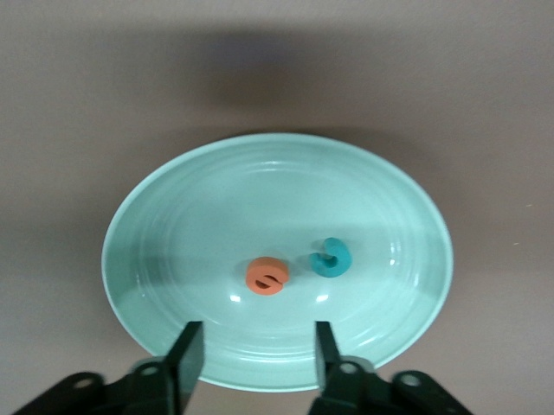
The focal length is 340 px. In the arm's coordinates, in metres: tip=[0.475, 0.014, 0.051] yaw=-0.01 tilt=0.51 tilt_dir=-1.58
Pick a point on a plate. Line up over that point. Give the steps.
Plate: at (235, 201)
Spot straight below the gripper: (261, 270)
Offset right in the image ≈ -0.011 m
Offset up in the image ≈ 0.047 m
Image right, in the arm's axes = (cos(yaw), sin(yaw)) = (cos(-0.01), sin(-0.01)) = (1.000, -0.010)
Image up, in the arm's axes = (-sin(yaw), cos(yaw)) = (0.010, 1.000)
Move = offset right × image right + offset up × image up = -0.011 × (1.000, -0.010) + 0.047 × (0.010, 1.000) = (-0.011, 0.047) m
Goal = tip + move = (0.475, 0.014) + (-0.011, 0.047) = (0.464, 0.061) m
Length of the move = √((-0.011)² + 0.047²) = 0.048 m
Lined up before moving (within 0.02 m)? 0.048 ≥ 0.02, so no
